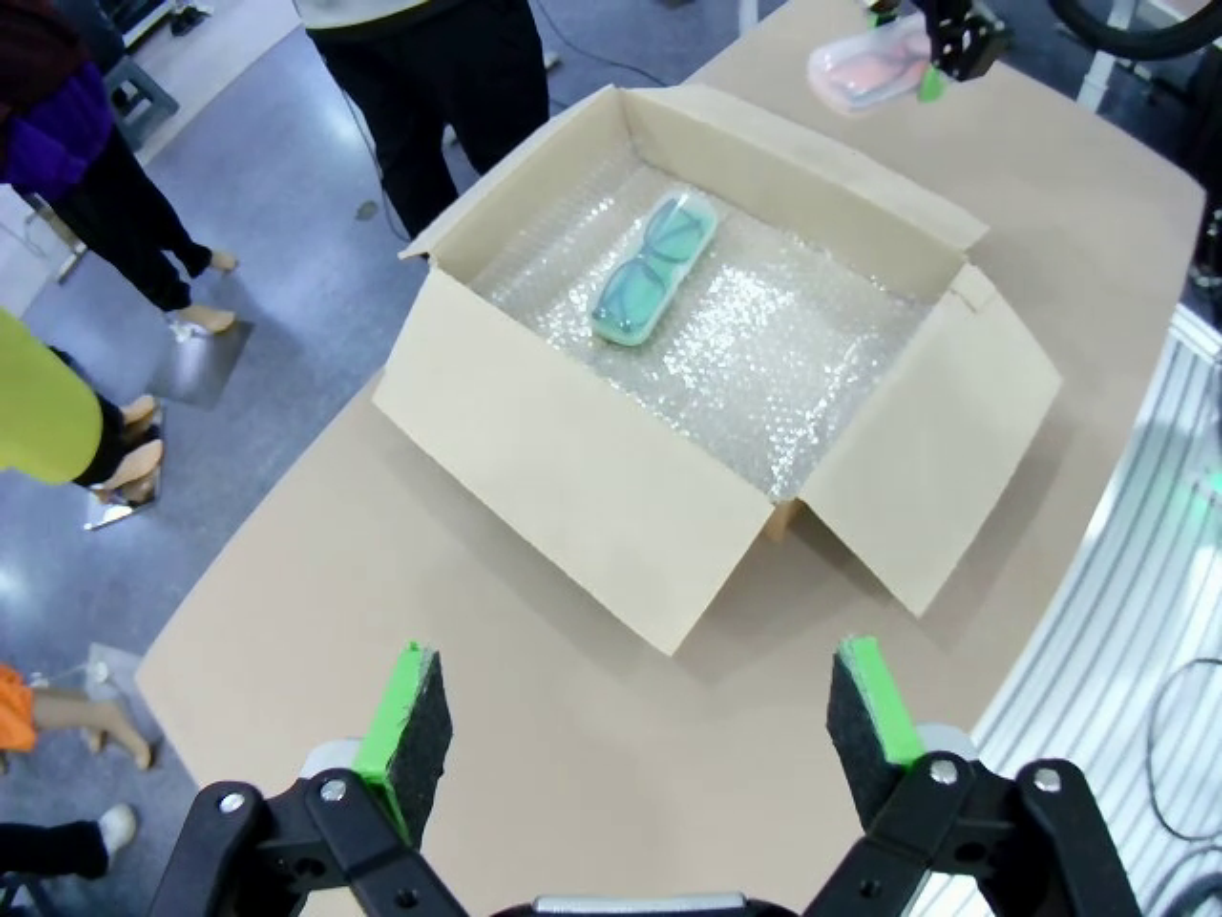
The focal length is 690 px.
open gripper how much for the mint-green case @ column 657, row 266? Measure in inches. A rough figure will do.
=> About 2 inches
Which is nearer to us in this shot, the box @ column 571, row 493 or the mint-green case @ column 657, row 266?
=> The box
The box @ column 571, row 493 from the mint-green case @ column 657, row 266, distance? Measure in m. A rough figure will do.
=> About 0.23 meters
